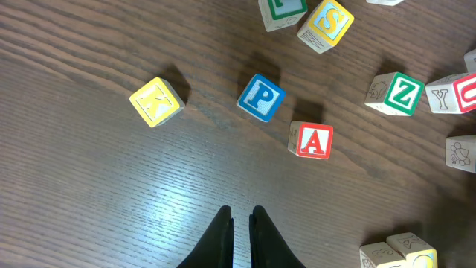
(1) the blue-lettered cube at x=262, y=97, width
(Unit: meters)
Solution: 0.031 meters
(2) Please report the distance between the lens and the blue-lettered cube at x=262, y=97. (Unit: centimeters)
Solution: 19.9 centimeters
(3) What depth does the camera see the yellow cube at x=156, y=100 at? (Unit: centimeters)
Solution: 19.3 centimeters
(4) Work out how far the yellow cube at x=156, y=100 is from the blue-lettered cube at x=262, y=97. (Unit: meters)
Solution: 0.085 meters
